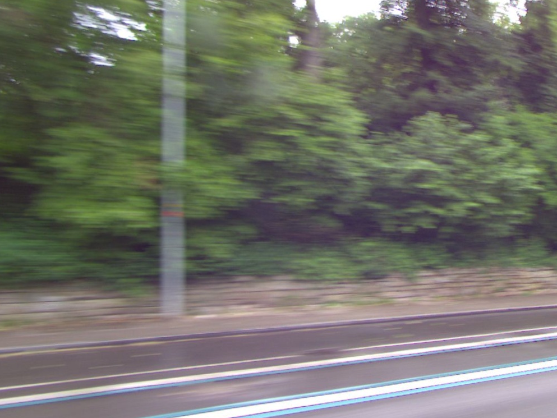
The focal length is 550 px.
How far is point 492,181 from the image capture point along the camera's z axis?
12928 mm

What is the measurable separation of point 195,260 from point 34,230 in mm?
2946

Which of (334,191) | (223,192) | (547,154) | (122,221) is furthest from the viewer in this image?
(547,154)

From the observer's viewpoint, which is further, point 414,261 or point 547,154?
point 547,154

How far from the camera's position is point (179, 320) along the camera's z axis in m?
10.3

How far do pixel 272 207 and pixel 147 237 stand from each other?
18.1 feet

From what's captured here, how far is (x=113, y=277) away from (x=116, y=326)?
5.00 ft

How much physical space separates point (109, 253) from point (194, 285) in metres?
1.71

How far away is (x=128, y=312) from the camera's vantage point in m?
11.0

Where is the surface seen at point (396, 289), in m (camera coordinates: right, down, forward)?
(2.88, 1.89, 13.19)

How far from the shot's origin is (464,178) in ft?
44.8

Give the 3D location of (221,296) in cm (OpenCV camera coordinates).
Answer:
(-114, 174, 1166)

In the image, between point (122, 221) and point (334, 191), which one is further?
point (334, 191)

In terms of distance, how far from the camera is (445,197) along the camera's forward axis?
13151mm

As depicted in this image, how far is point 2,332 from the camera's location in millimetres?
9559

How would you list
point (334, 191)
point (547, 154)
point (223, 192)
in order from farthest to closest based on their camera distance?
point (547, 154) → point (334, 191) → point (223, 192)

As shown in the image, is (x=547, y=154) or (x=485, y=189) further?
(x=547, y=154)

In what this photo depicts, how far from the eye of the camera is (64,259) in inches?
421

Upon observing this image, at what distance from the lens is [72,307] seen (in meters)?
10.7

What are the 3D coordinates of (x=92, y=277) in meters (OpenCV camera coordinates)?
(-3.38, 1.23, 10.91)

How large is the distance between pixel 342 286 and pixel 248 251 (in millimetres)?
2386

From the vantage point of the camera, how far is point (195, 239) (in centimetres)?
1121

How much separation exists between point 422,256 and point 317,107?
4.85m
